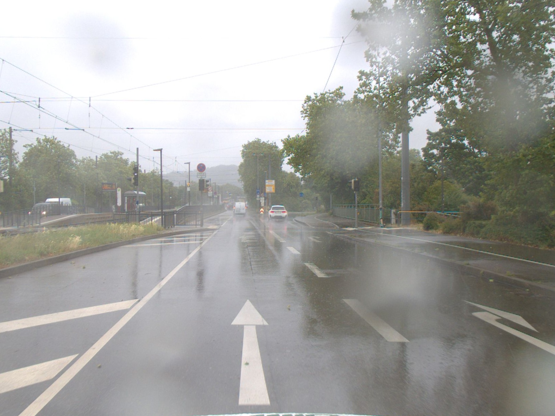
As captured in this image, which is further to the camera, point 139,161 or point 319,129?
point 319,129

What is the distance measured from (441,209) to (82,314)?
2974 centimetres

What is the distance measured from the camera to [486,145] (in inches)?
845

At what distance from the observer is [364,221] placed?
143 ft

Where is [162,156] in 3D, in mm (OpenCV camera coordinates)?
(-7016, -3006, 34536)

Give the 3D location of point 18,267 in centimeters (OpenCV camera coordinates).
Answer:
(-571, 125, 1244)

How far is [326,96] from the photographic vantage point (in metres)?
68.4

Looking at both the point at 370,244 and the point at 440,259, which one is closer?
the point at 440,259

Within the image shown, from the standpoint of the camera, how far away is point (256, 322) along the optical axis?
301 inches

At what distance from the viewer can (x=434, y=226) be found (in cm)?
2851

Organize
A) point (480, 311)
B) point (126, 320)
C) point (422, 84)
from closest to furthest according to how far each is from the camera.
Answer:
1. point (126, 320)
2. point (480, 311)
3. point (422, 84)

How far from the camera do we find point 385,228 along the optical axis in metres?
32.8

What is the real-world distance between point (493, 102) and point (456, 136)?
1965 centimetres

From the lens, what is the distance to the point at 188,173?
123 feet

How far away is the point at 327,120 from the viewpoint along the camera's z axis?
211 ft

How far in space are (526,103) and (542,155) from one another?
2.31 meters

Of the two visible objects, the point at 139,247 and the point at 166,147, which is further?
the point at 166,147

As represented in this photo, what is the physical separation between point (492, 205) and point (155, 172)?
71.2 feet

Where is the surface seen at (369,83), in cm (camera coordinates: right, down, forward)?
(328, -425, 2043)

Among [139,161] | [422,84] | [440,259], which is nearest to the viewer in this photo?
[440,259]

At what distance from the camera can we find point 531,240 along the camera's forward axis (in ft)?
60.8

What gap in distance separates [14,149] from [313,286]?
6958cm

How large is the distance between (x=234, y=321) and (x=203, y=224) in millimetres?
28616
